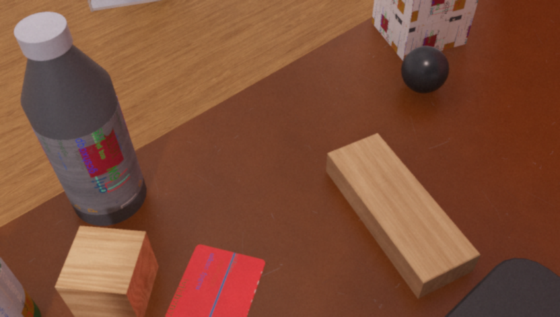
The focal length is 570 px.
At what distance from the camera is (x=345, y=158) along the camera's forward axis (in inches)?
17.66

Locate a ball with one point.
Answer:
(424, 69)

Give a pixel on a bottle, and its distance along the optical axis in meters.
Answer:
(78, 123), 0.358 meters

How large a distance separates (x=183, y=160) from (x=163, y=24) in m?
1.611

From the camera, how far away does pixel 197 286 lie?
40.4cm

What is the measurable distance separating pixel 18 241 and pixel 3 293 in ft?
0.334

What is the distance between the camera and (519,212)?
440mm

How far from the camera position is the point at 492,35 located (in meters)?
0.583

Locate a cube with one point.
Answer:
[108,273]

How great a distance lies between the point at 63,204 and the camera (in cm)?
45.5

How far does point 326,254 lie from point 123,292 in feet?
0.486

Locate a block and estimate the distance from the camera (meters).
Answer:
(401,215), 0.412 meters

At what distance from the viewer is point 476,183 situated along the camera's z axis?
46.0cm

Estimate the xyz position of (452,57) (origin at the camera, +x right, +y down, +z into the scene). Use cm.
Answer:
(17.0, -10.0, 56.3)

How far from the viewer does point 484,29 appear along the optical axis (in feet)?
1.937

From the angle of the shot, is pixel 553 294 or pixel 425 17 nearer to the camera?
pixel 553 294

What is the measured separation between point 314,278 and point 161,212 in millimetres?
132

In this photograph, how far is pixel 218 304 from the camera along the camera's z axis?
1.295 ft

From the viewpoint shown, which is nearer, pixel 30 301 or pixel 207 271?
pixel 30 301

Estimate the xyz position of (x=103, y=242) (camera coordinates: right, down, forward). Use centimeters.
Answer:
(-11.7, 5.6, 37.6)

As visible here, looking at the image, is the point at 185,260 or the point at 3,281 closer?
the point at 3,281
